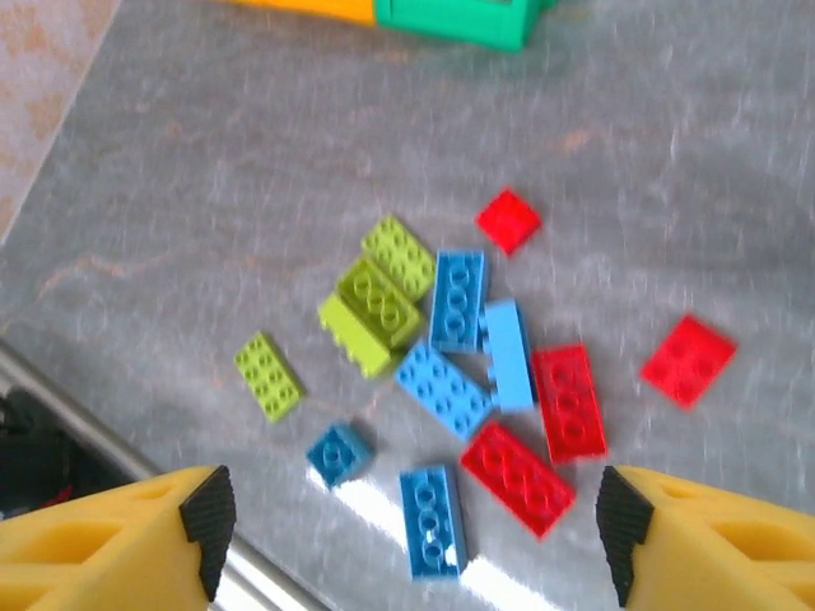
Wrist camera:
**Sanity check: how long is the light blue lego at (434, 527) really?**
That's around 2.5 in.

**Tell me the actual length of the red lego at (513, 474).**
Roughly 2.5 in.

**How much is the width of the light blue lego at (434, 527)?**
The light blue lego at (434, 527): about 1.4 in.

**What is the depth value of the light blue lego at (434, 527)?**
Roughly 12.0 in.

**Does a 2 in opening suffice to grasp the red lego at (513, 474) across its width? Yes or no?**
yes

